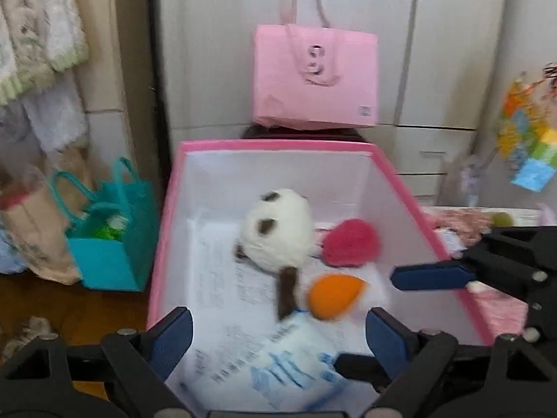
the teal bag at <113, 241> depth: 83 centimetres
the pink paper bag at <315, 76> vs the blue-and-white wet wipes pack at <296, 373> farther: the pink paper bag
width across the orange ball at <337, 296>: 5 centimetres
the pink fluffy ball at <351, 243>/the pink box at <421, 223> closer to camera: the pink box
